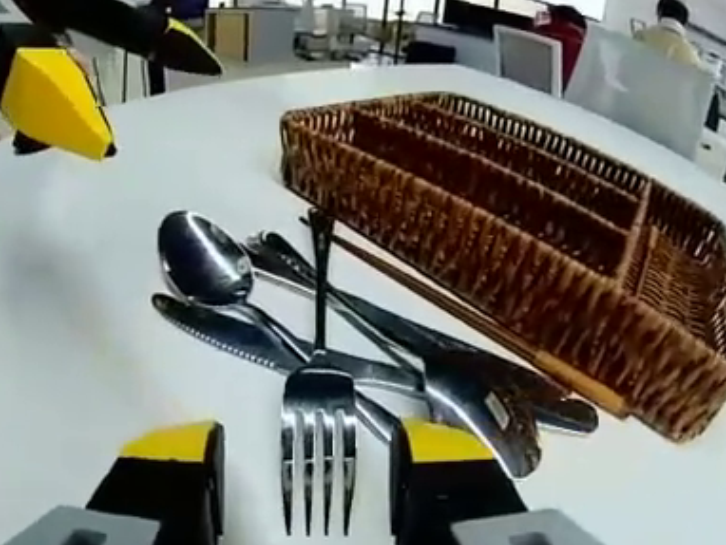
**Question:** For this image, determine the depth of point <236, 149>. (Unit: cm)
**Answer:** 34.8

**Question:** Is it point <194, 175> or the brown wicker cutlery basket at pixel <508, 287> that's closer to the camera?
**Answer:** brown wicker cutlery basket at pixel <508, 287>

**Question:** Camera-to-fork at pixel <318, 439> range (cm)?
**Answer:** 12.9

